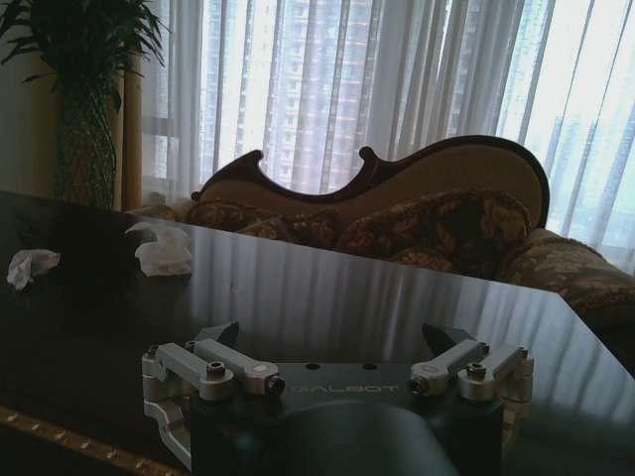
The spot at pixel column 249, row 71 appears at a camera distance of 245.6cm.
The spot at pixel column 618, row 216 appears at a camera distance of 210.8cm.
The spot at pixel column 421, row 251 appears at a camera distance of 149.1cm.
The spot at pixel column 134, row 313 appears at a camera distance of 37.0cm.
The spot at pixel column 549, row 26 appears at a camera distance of 203.2cm.
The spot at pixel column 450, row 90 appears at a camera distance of 220.3cm.
